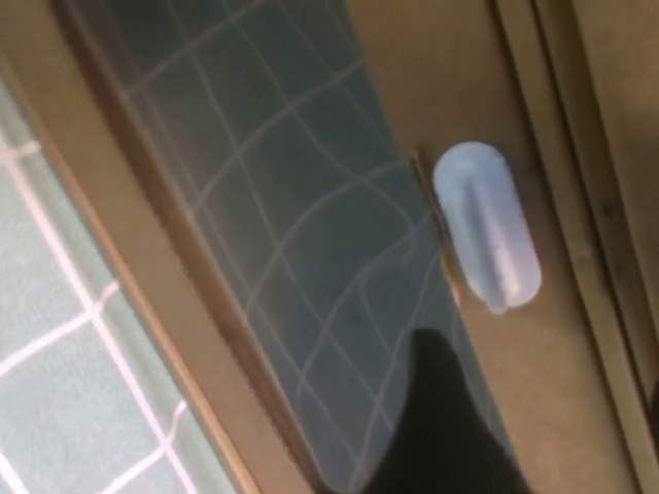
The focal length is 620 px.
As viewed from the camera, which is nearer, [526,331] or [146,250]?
[526,331]

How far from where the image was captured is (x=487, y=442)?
0.070 metres

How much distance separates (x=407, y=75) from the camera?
13.1 cm

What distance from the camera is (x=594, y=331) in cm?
14.0

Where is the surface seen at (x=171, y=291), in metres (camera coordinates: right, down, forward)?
(-0.048, 0.012, 0.201)

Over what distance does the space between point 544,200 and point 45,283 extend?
5.49 inches

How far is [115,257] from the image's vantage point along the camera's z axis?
201 mm

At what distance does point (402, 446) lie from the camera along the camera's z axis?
2.68 inches

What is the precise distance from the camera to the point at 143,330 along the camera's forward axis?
211 mm

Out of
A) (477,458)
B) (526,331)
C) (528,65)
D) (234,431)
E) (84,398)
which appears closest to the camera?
(477,458)

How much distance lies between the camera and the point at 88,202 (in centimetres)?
19.4

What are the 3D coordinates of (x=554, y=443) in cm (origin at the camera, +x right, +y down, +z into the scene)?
(6.0, 4.8, 16.0)

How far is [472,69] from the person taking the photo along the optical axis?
0.124m

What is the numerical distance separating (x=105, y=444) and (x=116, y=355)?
0.027 meters

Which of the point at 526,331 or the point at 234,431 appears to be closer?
the point at 526,331

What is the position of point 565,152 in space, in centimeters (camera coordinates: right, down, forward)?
(4.8, -2.0, 12.3)

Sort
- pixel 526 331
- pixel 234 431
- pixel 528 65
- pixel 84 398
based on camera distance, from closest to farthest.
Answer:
pixel 528 65 → pixel 526 331 → pixel 84 398 → pixel 234 431

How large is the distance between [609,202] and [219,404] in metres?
0.147

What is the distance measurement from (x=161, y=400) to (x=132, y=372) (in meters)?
0.016

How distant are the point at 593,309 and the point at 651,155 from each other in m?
0.037

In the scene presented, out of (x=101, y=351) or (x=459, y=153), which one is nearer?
(x=459, y=153)

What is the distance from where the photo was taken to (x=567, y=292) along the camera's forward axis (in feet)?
0.454

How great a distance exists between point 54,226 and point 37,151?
23mm
